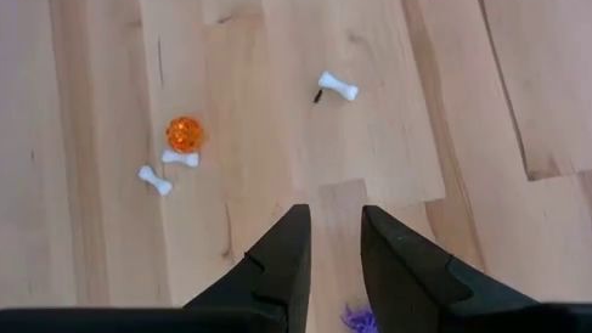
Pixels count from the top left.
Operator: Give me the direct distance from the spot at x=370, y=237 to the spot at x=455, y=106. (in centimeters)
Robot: Around 15.9 centimeters
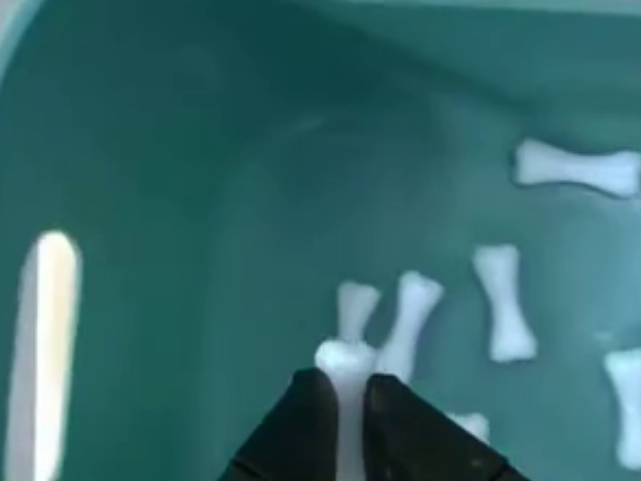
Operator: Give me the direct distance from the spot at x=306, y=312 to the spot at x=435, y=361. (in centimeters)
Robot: Around 3.1 centimeters
